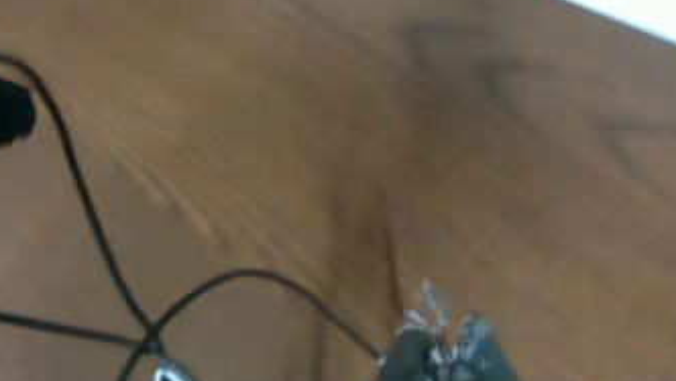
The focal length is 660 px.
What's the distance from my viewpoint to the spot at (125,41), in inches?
Looks like 27.1 inches.
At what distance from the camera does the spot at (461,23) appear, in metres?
Close to 0.582 metres.
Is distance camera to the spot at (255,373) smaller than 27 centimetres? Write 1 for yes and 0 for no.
0
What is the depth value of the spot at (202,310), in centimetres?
Its depth is about 52.2 centimetres.
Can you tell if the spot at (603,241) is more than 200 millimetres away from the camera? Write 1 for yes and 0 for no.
1
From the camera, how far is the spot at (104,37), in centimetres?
Depth: 69.8 centimetres.
